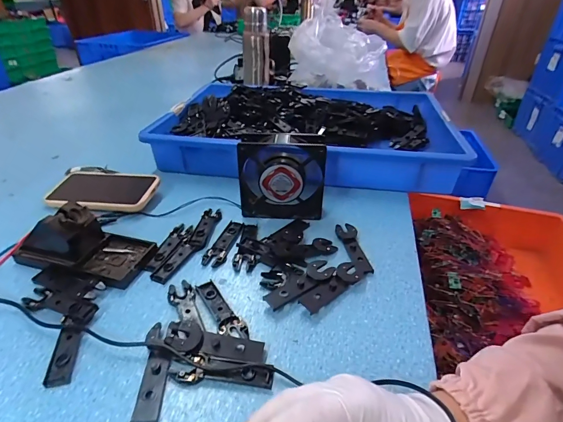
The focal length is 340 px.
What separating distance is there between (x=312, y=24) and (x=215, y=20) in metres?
1.760

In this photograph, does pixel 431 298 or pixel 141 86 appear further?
pixel 141 86

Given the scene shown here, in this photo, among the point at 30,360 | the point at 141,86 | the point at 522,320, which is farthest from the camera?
the point at 141,86

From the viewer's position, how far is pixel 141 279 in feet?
1.324

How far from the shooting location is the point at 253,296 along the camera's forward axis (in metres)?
0.382

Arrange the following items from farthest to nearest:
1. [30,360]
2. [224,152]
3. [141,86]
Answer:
[141,86], [224,152], [30,360]

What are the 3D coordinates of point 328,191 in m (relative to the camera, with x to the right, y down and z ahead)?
(0.080, -0.032, 0.572)

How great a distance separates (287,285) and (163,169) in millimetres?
362

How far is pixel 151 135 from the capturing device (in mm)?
575

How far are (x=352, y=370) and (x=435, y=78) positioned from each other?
1.862 metres

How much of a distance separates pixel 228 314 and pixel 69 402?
151mm

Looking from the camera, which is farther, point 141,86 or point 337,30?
point 141,86

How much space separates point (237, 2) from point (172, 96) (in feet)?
4.853

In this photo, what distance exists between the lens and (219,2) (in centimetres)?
222.8

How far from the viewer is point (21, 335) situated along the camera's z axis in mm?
339

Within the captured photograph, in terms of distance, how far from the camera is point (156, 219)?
1.634 feet

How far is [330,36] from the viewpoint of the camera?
0.964 meters

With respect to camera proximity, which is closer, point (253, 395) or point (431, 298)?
point (253, 395)

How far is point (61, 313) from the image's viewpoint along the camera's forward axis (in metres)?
0.352

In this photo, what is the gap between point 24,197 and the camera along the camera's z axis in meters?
0.556

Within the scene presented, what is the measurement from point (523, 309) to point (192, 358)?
2.433ft

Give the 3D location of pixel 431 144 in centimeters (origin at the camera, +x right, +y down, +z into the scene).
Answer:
(31.0, -13.8, 69.6)

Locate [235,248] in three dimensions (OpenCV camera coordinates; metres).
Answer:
(-0.059, 0.049, 0.437)
